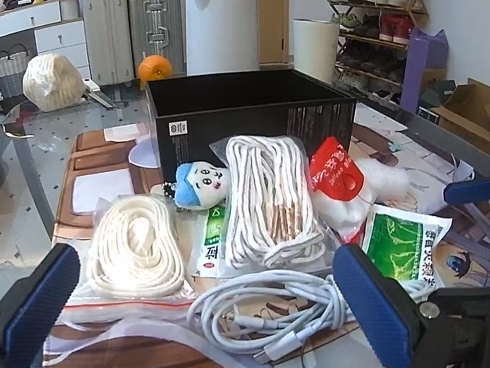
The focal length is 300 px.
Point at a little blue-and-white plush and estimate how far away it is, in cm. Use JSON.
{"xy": [202, 184], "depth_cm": 20.7}
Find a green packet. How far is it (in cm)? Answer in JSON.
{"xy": [399, 239], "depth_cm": 17.0}
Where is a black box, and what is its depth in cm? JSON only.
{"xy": [240, 113], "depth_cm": 22.1}
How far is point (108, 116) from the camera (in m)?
0.44
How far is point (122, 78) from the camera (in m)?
1.96
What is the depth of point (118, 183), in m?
0.27
